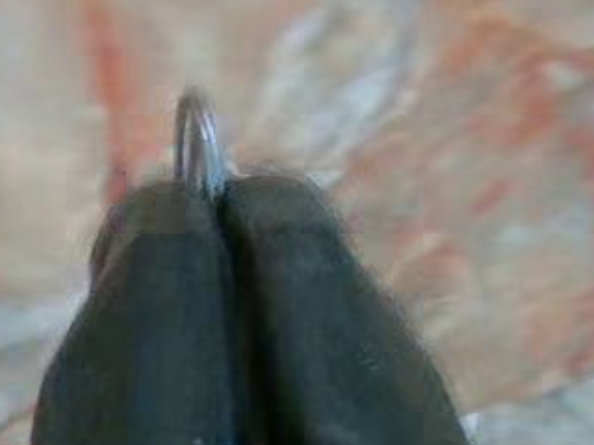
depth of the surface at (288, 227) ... 74 millimetres.
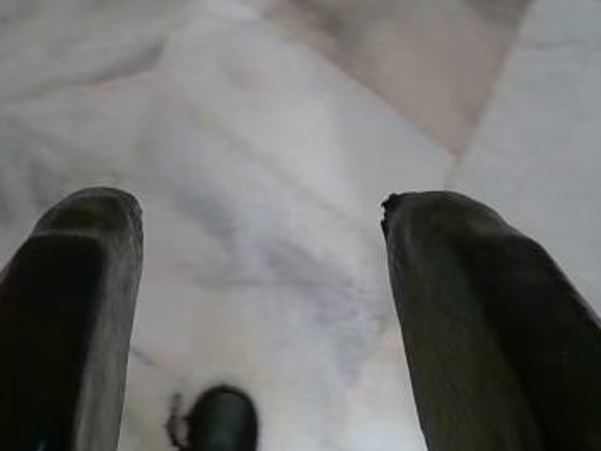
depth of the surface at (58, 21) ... 651 millimetres.
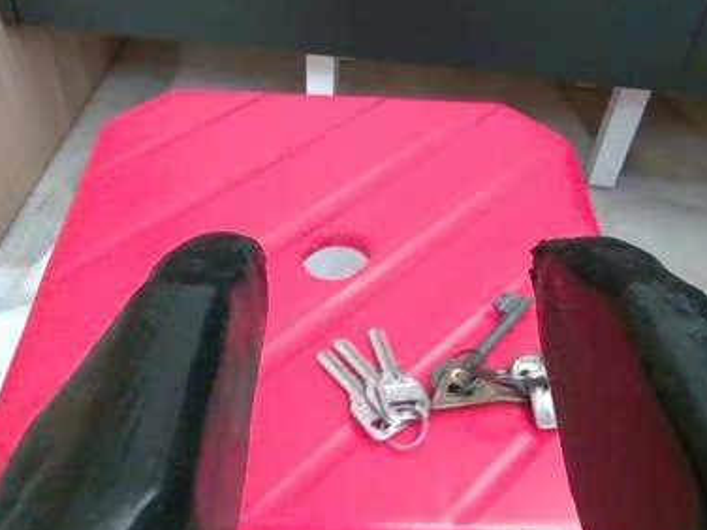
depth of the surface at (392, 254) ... 339 millimetres.
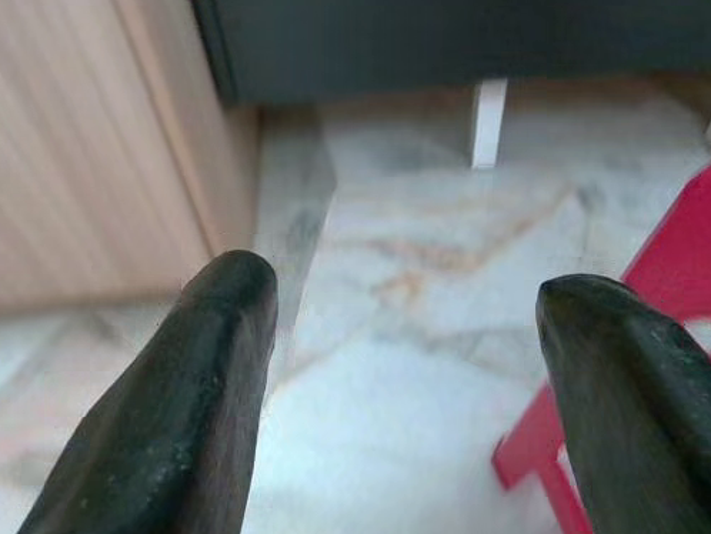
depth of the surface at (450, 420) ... 653 millimetres.
